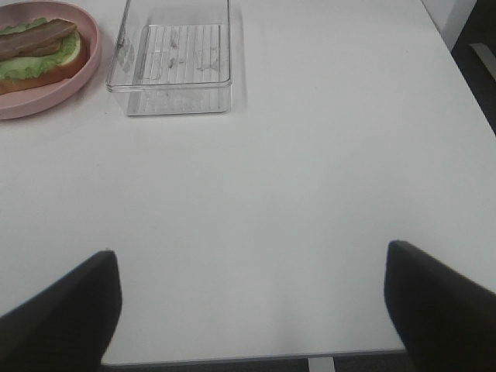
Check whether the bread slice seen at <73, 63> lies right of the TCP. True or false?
False.
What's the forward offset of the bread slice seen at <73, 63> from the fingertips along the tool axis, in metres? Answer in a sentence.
Only counting the approach direction, the bread slice seen at <73, 63> is forward of the fingertip plane by 0.390 m.
